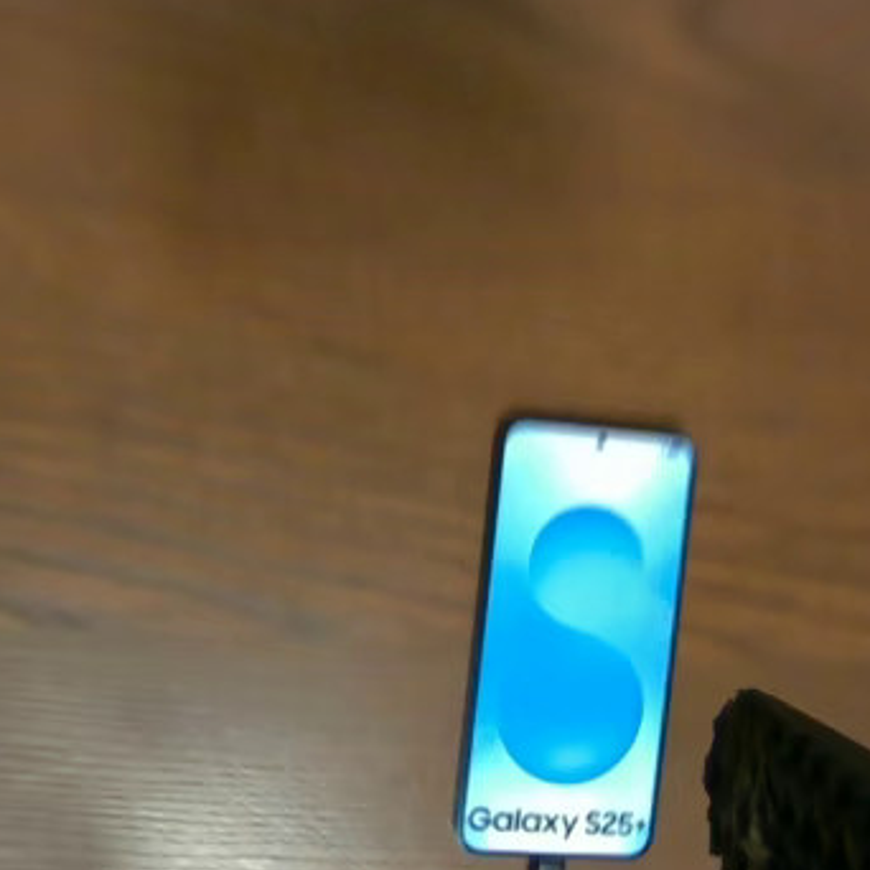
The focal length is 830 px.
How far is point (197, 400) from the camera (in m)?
0.286
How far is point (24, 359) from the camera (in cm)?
27.7
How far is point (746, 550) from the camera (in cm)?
31.8
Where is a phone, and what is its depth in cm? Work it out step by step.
Pixel: (588, 482)
Edge pixels: (551, 854), (598, 426)
Apparent span = √((598 − 551)² + (854 − 426)²) = 431 px
Physical span ≈ 15.8 cm
Distance from the camera = focal length × physical span / apparent span = 830 × 15.8 / 431 = 30.4 cm
